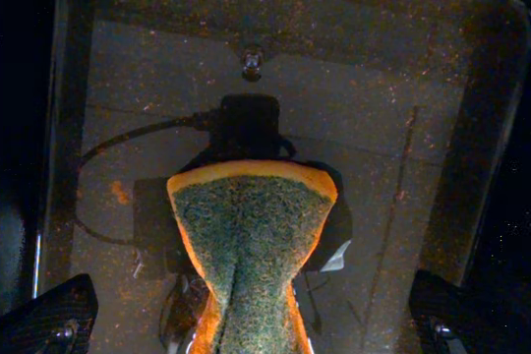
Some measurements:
Q: Alignment to the sponge at <250, 245>, two components please: lateral and vertical. Measure in centimetres. Count left and up as positive.
A: (0.1, 1.0)
Q: How far must the jaws travel forward to reach the level of the sponge at <250, 245>? Measure in centimetres.
A: 0.9
